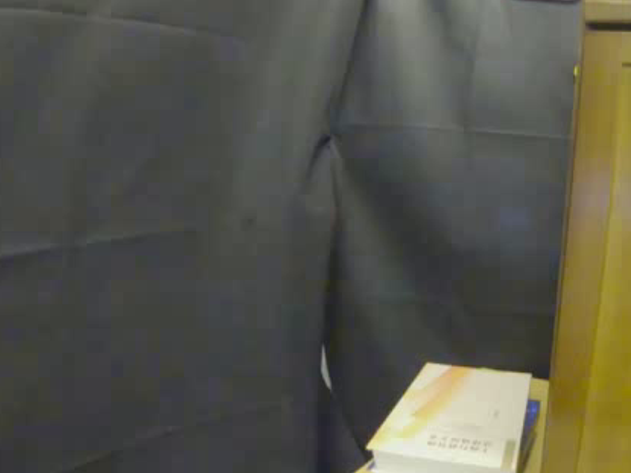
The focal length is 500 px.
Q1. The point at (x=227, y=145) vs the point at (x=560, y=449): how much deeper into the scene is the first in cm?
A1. 50 centimetres

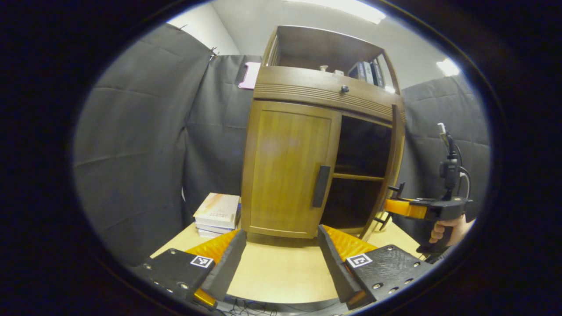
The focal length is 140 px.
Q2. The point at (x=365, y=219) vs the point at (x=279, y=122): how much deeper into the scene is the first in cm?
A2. 16 centimetres

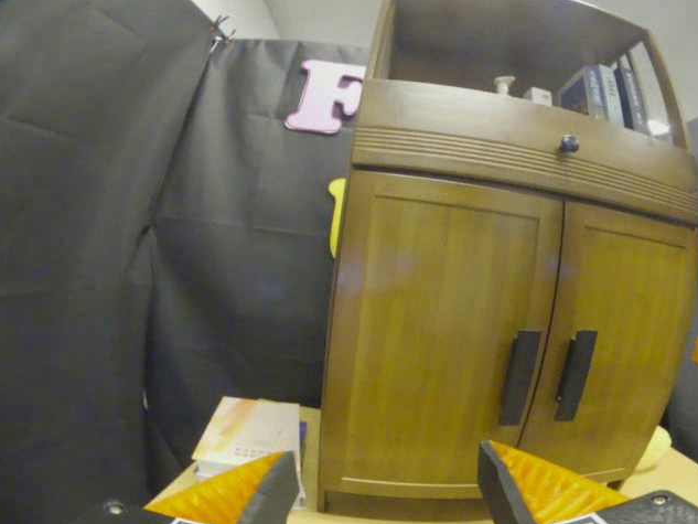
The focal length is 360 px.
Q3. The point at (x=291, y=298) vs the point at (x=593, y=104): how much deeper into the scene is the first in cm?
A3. 45 centimetres

